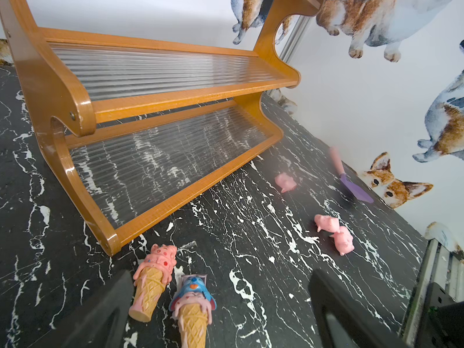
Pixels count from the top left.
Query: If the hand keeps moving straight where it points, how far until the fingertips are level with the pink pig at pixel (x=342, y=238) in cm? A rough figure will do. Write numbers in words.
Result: Twenty-one centimetres
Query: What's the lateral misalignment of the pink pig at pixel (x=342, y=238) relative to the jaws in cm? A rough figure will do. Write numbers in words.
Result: Right twenty-three centimetres
